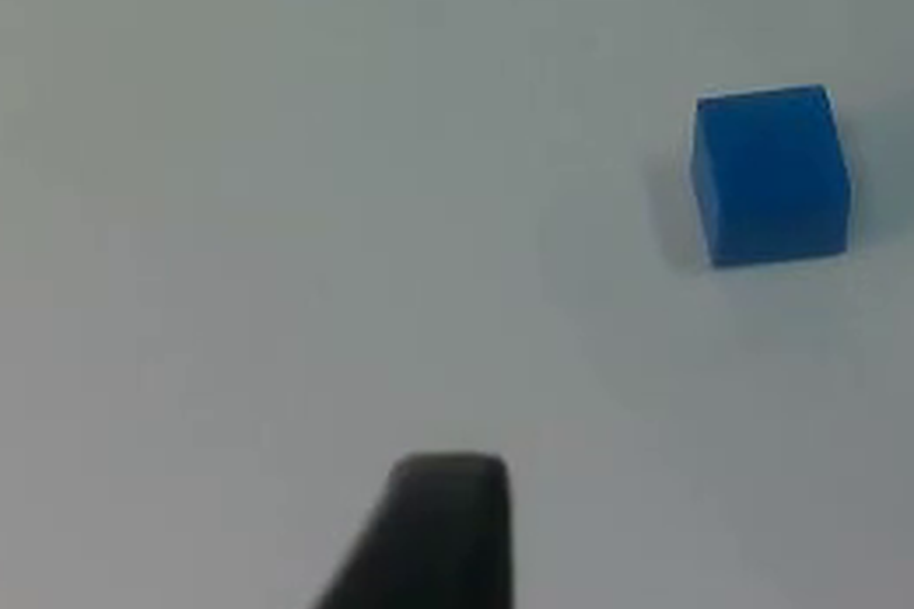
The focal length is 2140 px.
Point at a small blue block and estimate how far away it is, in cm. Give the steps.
Pixel: (772, 180)
Endpoints: (760, 91), (779, 262)
Apparent size = sqrt((779 - 760)^2 + (262 - 91)^2) = 172 px
Real size ≈ 3.7 cm
Distance from the camera = focal length * real size / apparent size = 2140 * 3.7 / 172 = 46.0 cm
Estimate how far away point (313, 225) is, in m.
0.475
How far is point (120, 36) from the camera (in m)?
0.510
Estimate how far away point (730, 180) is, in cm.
44.8
